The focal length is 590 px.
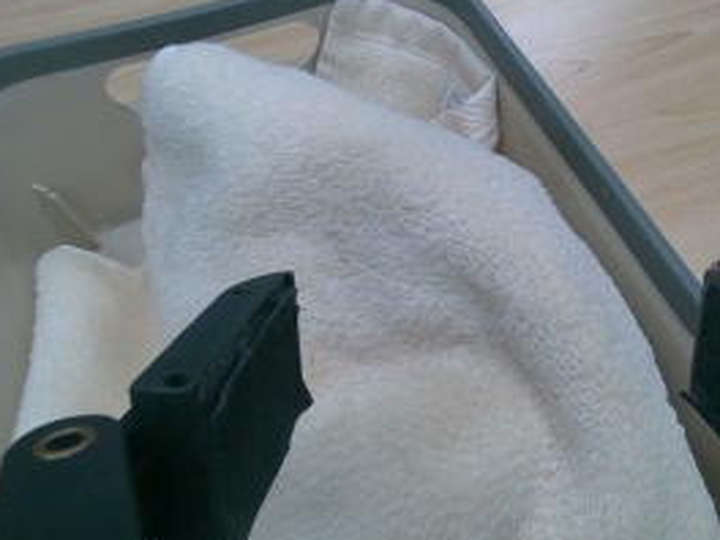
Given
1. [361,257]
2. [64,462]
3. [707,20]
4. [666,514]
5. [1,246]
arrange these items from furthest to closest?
[707,20] → [1,246] → [361,257] → [666,514] → [64,462]

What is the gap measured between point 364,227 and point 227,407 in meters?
0.089

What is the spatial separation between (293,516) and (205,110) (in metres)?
0.114

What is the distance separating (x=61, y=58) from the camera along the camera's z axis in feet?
0.724

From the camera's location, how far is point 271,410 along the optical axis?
87 millimetres

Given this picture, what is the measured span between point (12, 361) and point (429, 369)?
13.4 cm

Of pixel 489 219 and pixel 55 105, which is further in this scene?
pixel 55 105

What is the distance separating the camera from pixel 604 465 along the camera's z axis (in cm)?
12.8

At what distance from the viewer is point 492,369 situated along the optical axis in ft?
0.483

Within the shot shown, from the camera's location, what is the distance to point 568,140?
183 mm

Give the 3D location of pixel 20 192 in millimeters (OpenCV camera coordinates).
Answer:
(-126, -29, 239)

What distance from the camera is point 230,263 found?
172 millimetres

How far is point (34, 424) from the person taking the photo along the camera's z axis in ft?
0.573

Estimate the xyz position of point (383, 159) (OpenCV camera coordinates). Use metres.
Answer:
(0.007, -0.029, 0.158)

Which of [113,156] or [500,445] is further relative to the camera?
[113,156]

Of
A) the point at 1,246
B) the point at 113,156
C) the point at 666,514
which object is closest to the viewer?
the point at 666,514

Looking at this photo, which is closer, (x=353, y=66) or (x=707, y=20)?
(x=353, y=66)

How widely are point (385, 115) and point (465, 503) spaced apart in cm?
10.6

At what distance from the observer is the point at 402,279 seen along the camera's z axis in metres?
0.152

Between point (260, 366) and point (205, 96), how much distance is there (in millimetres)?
119

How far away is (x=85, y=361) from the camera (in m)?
0.192

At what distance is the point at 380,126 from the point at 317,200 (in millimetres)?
27

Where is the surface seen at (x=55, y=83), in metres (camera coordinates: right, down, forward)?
(-0.107, -0.066, 0.225)
